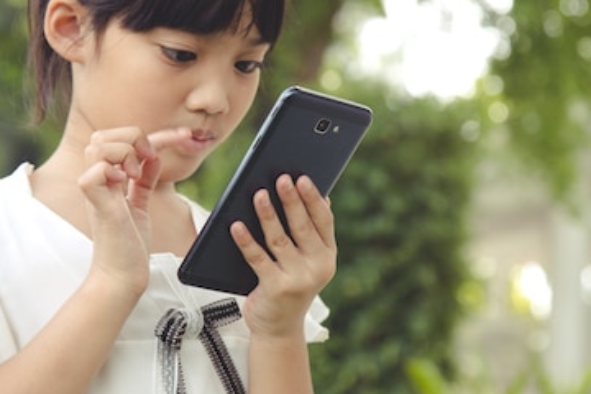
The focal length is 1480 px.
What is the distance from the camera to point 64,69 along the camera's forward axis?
1.55 meters

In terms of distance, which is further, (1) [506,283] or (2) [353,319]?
(1) [506,283]

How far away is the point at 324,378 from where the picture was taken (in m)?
7.03

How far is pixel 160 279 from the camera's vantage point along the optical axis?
57.7 inches

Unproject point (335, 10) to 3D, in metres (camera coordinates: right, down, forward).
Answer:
(0.24, -1.11, 8.84)

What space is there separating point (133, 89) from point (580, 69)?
324 inches

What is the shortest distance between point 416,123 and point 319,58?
1875 millimetres

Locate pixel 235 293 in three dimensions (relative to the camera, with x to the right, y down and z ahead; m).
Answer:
(-0.06, 0.09, 1.43)

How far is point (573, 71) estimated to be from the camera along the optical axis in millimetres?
9325

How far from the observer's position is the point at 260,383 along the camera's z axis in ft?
4.79

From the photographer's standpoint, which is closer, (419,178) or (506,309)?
(419,178)

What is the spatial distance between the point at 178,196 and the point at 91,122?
20 cm

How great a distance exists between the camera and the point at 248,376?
1487mm

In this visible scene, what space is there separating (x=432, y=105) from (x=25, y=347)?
19.6 ft

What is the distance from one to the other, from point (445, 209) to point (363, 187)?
1.43 ft

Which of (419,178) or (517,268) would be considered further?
(517,268)

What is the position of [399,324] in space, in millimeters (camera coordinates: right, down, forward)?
(500, 610, 7120)

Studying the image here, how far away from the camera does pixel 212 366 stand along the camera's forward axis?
146 cm

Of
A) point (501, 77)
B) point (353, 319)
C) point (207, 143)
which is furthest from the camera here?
point (501, 77)

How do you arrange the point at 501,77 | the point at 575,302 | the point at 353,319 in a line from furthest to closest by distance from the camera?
the point at 575,302 > the point at 501,77 > the point at 353,319

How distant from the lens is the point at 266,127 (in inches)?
53.6

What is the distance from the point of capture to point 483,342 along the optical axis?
1365 cm

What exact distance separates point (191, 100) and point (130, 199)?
0.11 m
